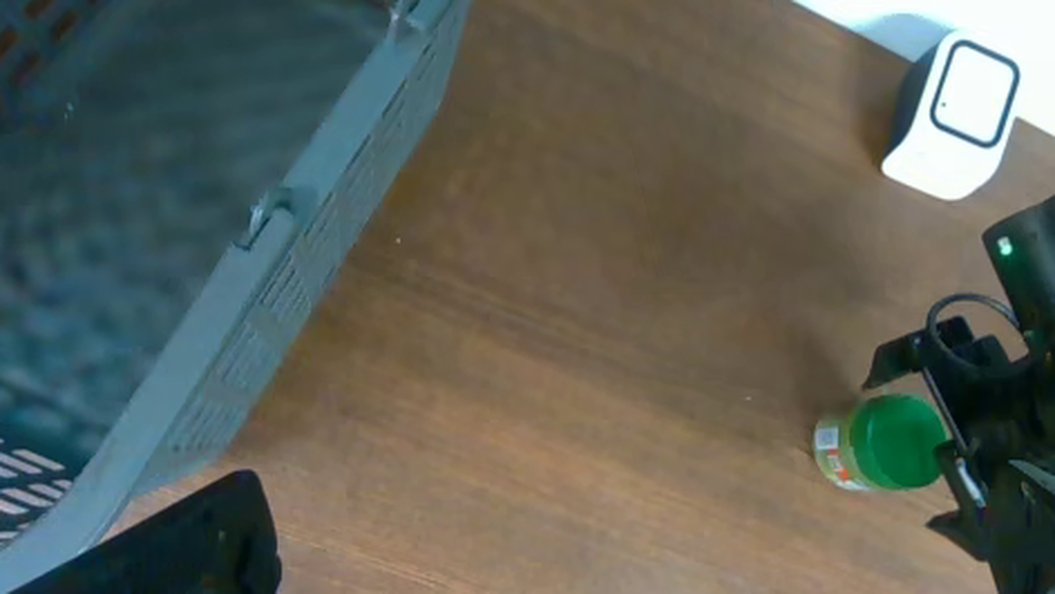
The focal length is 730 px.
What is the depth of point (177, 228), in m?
0.490
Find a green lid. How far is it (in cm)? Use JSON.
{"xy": [897, 432], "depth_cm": 48.2}
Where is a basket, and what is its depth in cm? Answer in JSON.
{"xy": [193, 3], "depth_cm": 54.6}
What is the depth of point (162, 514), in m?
0.080
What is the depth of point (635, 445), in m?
0.548
